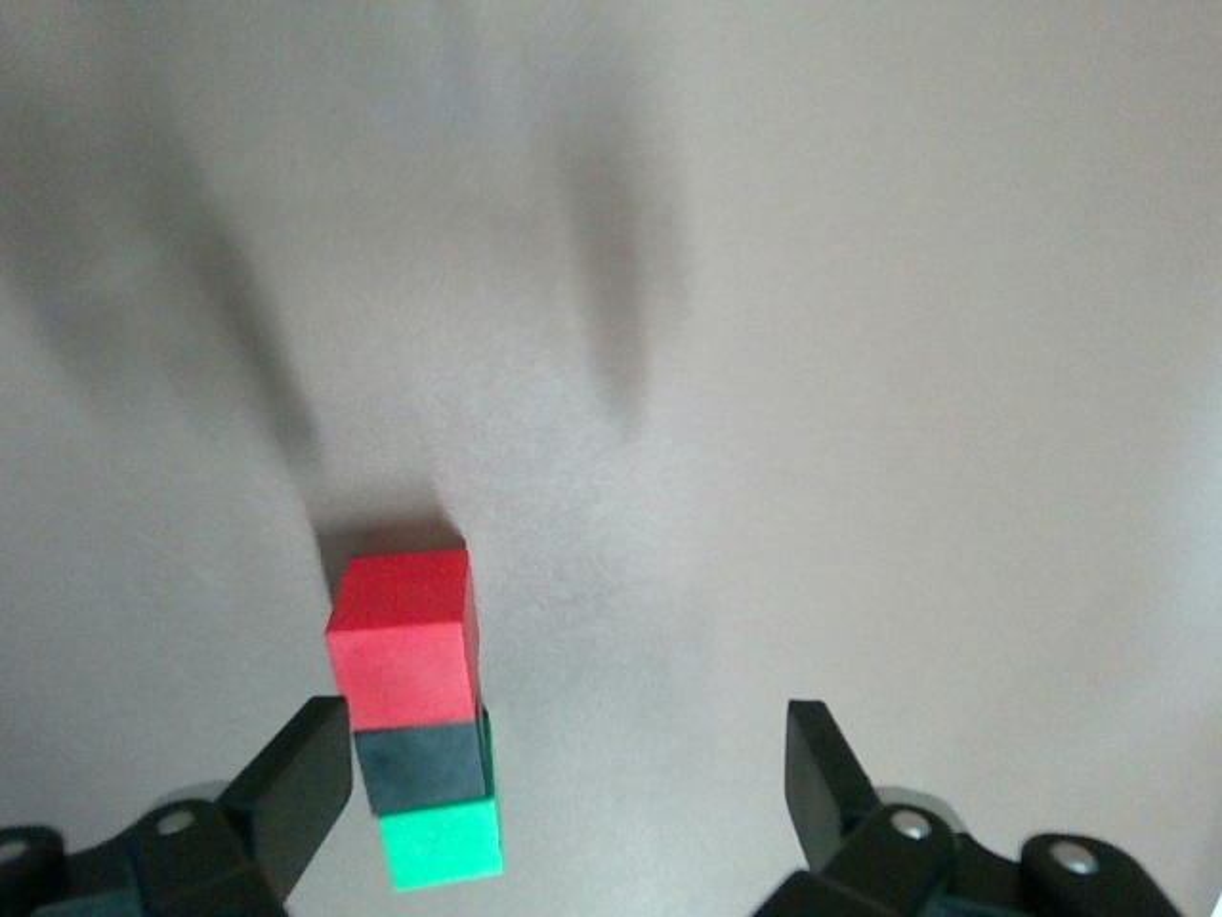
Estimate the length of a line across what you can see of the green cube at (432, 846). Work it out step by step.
True span ~ 3.1 cm
Edge pixels: (387, 856), (500, 833)
Span in pixels = sqrt((500 - 387)**2 + (856 - 833)**2) = 115 px
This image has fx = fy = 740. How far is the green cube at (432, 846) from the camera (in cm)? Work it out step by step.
Distance from the camera = focal length * true span / span in pixels = 740 * 3.1 / 115 = 19.9 cm
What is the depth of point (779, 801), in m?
0.29
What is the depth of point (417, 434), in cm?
20.1
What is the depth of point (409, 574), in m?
0.20
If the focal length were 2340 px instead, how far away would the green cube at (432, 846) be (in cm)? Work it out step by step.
Distance from the camera = focal length * true span / span in pixels = 2340 * 3.1 / 115 = 63.1 cm
